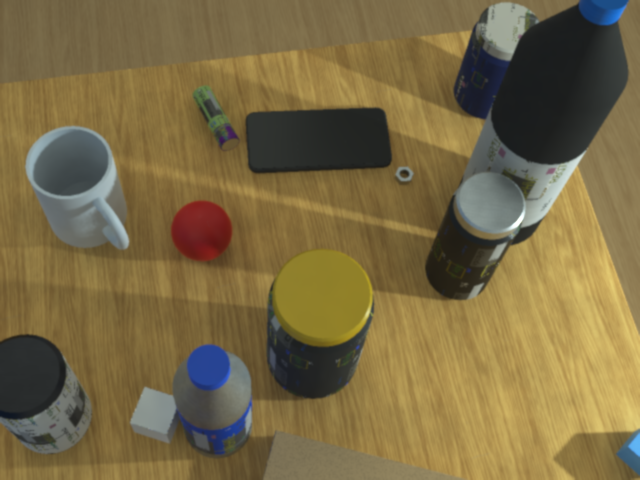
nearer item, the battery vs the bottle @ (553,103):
bottle
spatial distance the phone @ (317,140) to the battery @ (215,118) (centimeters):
10.5
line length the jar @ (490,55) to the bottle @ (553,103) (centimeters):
20.1
